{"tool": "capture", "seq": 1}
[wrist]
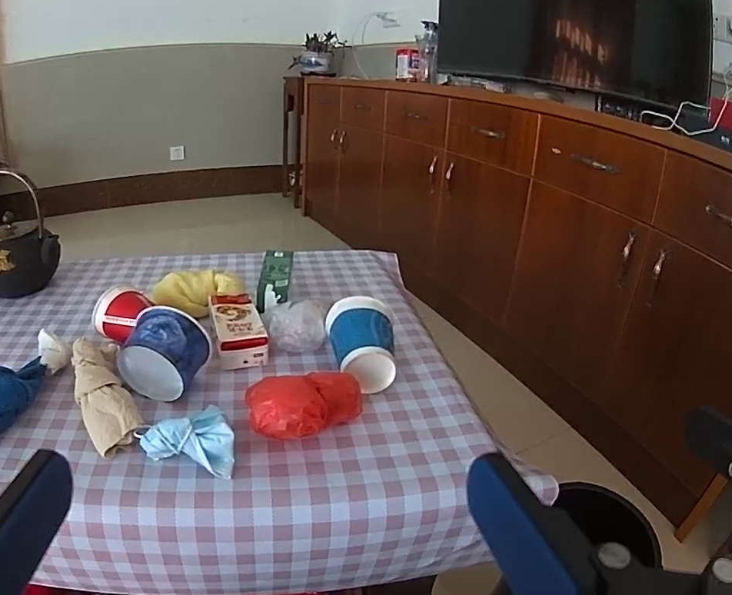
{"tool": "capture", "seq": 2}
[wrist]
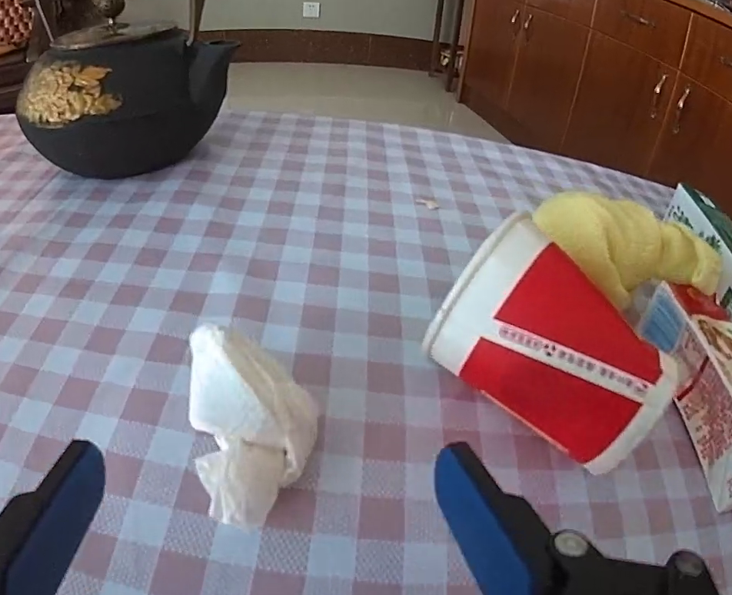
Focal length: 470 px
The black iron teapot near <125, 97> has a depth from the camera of 0.22 meters.
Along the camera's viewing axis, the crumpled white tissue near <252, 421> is 0.12 meters out.
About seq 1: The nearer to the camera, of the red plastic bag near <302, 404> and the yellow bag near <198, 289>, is the red plastic bag.
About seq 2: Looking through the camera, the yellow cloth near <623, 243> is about 0.20 meters away.
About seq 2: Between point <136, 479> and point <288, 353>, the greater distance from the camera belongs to point <288, 353>.
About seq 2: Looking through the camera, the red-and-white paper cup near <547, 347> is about 0.14 meters away.
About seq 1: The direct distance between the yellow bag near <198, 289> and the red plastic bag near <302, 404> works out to 0.26 meters.
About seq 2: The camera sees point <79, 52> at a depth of 0.21 meters.
